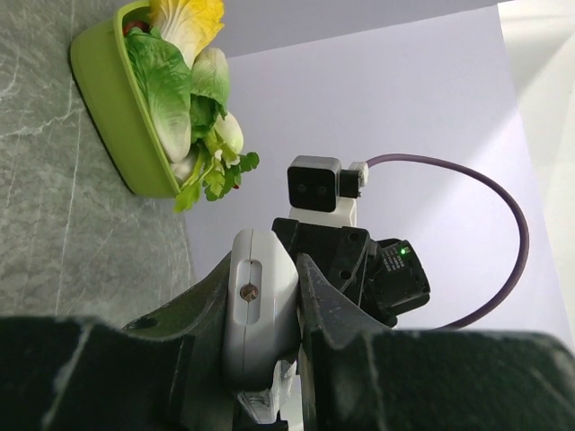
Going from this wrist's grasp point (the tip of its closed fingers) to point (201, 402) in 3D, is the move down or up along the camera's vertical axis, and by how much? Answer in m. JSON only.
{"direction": "down", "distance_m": 0.021}

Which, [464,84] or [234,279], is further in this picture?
[464,84]

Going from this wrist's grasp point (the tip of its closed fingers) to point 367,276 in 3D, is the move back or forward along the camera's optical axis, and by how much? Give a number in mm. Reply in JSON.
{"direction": "forward", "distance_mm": 177}

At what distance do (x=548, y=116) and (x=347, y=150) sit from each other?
531 mm

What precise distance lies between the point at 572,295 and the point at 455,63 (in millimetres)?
625

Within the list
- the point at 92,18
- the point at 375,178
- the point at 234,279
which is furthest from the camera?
the point at 375,178

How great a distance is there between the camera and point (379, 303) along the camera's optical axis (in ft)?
1.08

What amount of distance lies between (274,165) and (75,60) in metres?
0.49

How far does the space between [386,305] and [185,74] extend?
365mm

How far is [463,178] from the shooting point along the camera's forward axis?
83.6 cm

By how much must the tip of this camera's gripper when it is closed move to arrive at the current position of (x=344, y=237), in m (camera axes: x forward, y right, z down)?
(0.113, 0.049, -0.003)

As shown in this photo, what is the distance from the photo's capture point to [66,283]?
0.34m

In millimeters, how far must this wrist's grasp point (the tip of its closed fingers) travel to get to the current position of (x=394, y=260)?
209

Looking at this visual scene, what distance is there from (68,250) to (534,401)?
404mm

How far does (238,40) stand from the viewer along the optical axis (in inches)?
33.22

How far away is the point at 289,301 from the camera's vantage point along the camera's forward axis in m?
0.10

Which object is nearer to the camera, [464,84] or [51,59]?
[51,59]

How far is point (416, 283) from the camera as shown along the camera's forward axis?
32.3cm

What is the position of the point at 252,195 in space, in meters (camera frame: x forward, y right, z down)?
(0.839, -0.080, -0.053)

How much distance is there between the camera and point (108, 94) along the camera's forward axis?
1.402 ft

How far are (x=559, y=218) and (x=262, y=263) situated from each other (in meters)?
1.00

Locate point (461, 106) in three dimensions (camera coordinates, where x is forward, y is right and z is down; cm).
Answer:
(85.3, 42.8, -27.2)

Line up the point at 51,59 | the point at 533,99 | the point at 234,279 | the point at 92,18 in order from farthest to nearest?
the point at 533,99 > the point at 92,18 > the point at 51,59 > the point at 234,279

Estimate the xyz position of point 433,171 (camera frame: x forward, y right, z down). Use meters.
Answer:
(0.839, 0.352, -0.110)

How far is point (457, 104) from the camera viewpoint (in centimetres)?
85.4

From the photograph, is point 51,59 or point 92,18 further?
point 92,18

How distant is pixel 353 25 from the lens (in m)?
0.87
